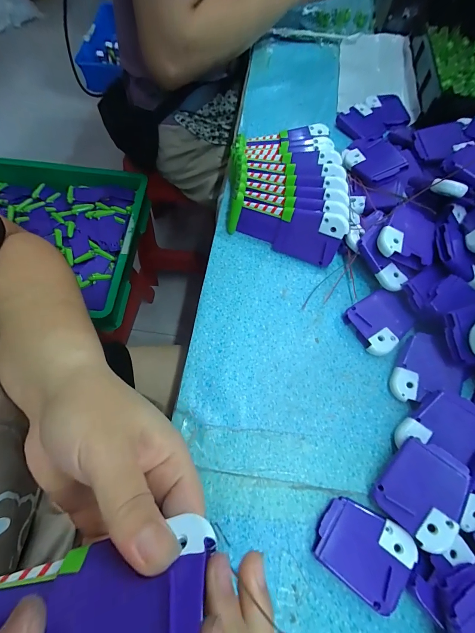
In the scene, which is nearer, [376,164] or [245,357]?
[245,357]

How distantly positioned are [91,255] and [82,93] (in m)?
1.46

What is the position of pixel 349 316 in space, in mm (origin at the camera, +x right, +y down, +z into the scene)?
(106, 0, 279)

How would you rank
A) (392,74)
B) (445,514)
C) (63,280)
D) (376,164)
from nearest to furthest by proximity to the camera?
1. (445,514)
2. (63,280)
3. (376,164)
4. (392,74)

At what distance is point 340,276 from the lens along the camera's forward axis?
0.30m

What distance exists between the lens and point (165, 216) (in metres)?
1.22

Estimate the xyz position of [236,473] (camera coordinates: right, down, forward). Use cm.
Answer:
(0.0, 12.3, 23.0)

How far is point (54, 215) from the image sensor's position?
2.077 feet

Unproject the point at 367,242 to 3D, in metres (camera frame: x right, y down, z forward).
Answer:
(0.126, -0.072, 0.285)

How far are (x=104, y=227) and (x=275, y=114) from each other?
405 millimetres

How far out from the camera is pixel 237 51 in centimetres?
43.2

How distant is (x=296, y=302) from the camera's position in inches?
11.59

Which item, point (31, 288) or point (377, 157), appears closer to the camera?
point (31, 288)

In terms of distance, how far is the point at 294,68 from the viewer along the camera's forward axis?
0.45 m

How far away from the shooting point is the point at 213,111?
1.849 ft

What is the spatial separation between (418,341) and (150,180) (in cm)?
75.5

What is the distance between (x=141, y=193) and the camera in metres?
0.67

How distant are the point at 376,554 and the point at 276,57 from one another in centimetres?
63.2

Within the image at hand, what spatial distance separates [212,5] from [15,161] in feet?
1.84

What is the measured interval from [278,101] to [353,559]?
20.85 inches

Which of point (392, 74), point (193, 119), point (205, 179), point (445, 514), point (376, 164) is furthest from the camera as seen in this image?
point (205, 179)

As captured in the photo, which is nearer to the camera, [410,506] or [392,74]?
[410,506]

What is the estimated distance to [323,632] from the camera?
193 mm
